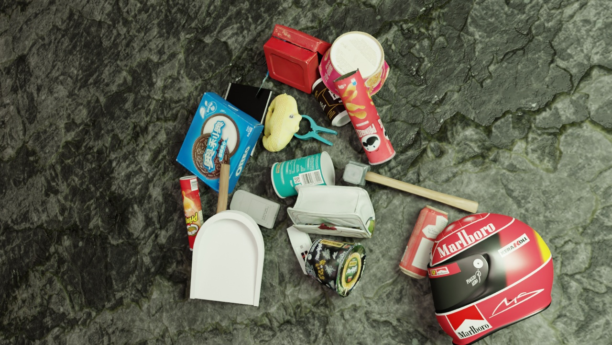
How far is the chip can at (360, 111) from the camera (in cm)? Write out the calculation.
Edge pixels: (345, 74), (383, 162)
Physical size across the view ≈ 23.7 cm
Size in the image = √((383 - 345)² + (162 - 74)²) = 96 px
Focal length ≈ 440 px
Distance from the camera = focal length · physical size / size in the image = 440 · 23.7 / 96 = 108.6 cm
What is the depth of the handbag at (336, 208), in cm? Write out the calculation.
Edge pixels: (287, 208), (375, 216)
Physical size across the view ≈ 22.3 cm
Size in the image = √((375 - 287)² + (216 - 208)²) = 88 px
Distance from the camera = focal length · physical size / size in the image = 440 · 22.3 / 88 = 111.5 cm
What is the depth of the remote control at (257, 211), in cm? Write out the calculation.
Edge pixels: (231, 199), (276, 216)
Physical size across the view ≈ 14.0 cm
Size in the image = √((276 - 231)² + (216 - 199)²) = 48 px
Distance from the camera = focal length · physical size / size in the image = 440 · 14.0 / 48 = 128.3 cm
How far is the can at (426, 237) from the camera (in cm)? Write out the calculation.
Edge pixels: (437, 209), (410, 276)
Physical size across the view ≈ 17.3 cm
Size in the image = √((437 - 410)² + (276 - 209)²) = 72 px
Distance from the camera = focal length · physical size / size in the image = 440 · 17.3 / 72 = 105.7 cm
